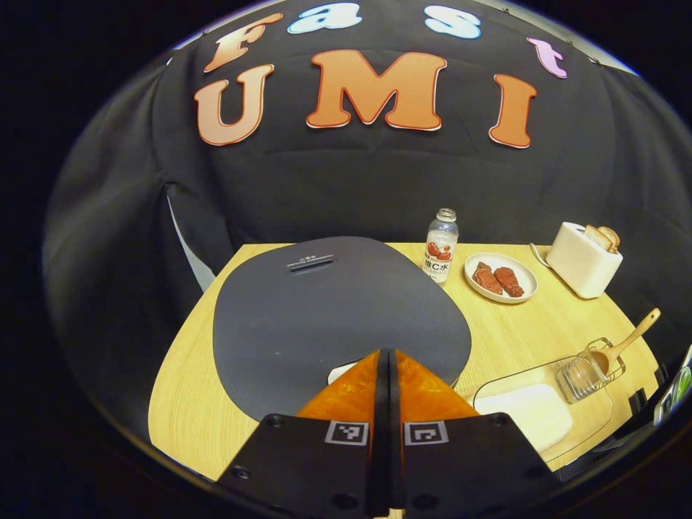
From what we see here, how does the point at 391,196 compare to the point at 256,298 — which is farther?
the point at 391,196

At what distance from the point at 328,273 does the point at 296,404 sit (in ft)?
0.472

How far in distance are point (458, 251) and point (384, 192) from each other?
299mm

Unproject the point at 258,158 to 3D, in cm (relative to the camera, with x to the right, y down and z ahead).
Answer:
(-28.4, -34.7, 61.8)

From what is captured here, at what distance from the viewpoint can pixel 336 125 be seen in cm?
52.2

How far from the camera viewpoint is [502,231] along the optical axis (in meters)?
0.649

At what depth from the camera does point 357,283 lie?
0.217m

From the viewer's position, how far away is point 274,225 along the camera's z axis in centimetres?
77.2

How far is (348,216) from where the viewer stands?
0.703 meters

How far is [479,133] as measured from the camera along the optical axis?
0.471 meters

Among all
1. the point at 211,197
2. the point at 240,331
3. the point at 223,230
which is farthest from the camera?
the point at 223,230

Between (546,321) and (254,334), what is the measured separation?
53.7 centimetres

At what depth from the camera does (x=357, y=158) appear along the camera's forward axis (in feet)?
1.898

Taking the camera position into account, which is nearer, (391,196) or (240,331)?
(240,331)

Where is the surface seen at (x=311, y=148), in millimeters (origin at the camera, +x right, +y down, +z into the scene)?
(-110, -352, 575)

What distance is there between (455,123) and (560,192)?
18.64 inches

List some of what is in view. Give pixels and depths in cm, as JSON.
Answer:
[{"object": "table", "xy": [534, 338], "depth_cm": 31.0}]

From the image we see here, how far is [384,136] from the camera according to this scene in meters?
0.528
